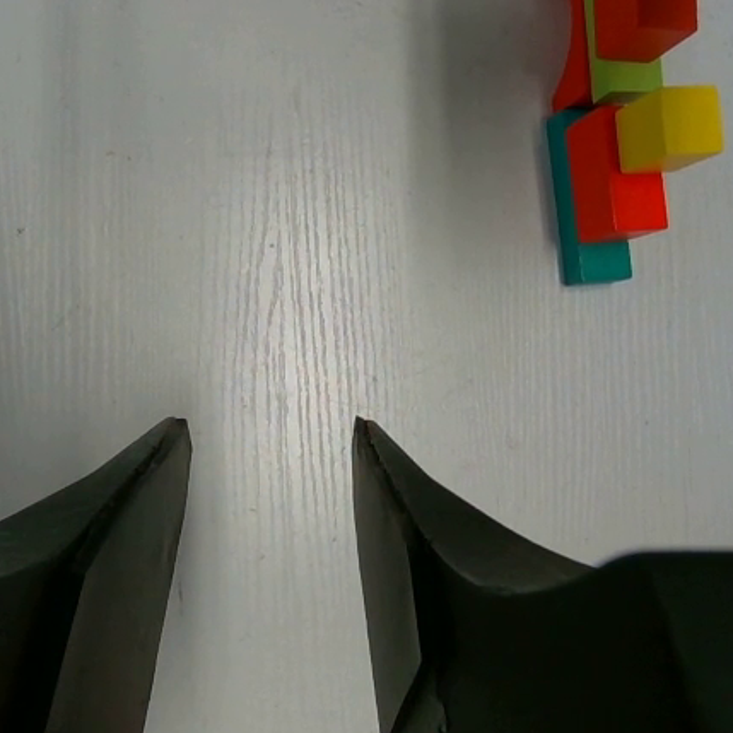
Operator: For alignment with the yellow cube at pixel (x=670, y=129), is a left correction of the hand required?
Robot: No.
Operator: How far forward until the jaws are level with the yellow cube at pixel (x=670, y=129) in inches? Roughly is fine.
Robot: 5 inches.
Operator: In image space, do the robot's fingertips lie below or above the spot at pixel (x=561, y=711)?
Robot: Above.
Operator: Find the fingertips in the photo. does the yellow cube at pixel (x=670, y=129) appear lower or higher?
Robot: Higher.
